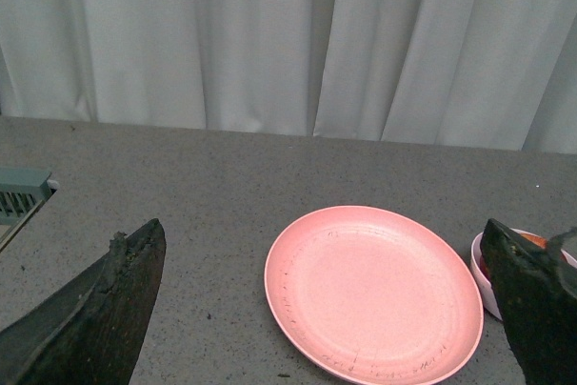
The lateral move that lines the hand up with the plate seen at 372,292 is 8.7 cm to the right.
The plate seen at 372,292 lies ahead of the gripper tips, along the gripper axis, by 21.0 cm.
